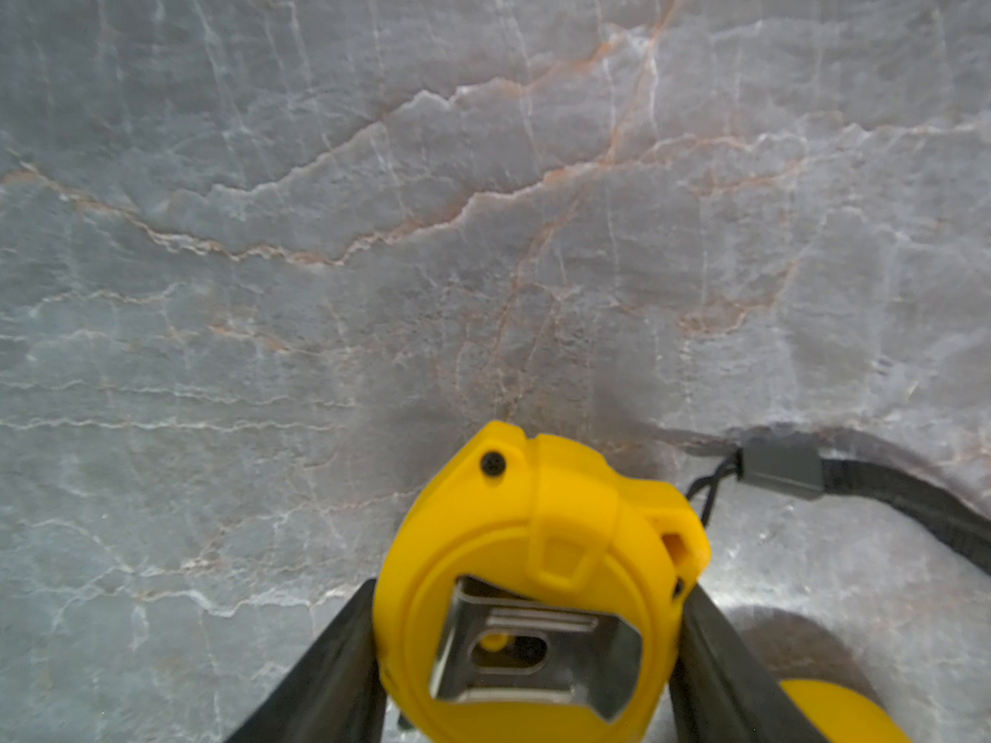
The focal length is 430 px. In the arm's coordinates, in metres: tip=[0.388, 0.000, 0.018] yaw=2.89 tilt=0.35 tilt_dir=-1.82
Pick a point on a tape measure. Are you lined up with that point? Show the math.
Tape measure: at (527, 519)
Spot straight below the gripper: (523, 608)
Gap right in the picture ~ 0.001 m
Gap up in the picture ~ 0.029 m
Picture right, in the arm's axes = (cos(yaw), sin(yaw)) = (cos(2.89), sin(2.89)) = (-0.969, 0.249)
Picture up, in the arm's axes = (-sin(yaw), cos(yaw)) = (-0.249, -0.969)
Move = gap right * picture right + gap up * picture up = 0.001 * (-0.969, 0.249) + 0.029 * (-0.249, -0.969) = (-0.008, -0.028) m
Target = tip + move = (0.388, 0.000) + (-0.008, -0.028) = (0.380, -0.028) m
Distance to move = sqrt((-0.008)**2 + (-0.028)**2) = 0.029 m
Lined up (within 0.02 m)? 0.029 >= 0.02, so no
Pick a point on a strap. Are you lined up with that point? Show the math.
Strap: at (935, 508)
Spot straight below the gripper: (523, 608)
Gap right in the picture ~ 0.094 m
Gap up in the picture ~ 0.020 m
Picture right, in the arm's axes = (cos(yaw), sin(yaw)) = (cos(2.89), sin(2.89)) = (-0.969, 0.249)
Picture up, in the arm's axes = (-sin(yaw), cos(yaw)) = (-0.249, -0.969)
Move = gap right * picture right + gap up * picture up = 0.094 * (-0.969, 0.249) + 0.020 * (-0.249, -0.969) = (-0.096, 0.004) m
Target = tip + move = (0.388, 0.000) + (-0.096, 0.004) = (0.292, 0.004) m
Distance to move = sqrt((-0.096)**2 + 0.004**2) = 0.096 m
Lined up (within 0.02 m)? 0.096 >= 0.02, so no
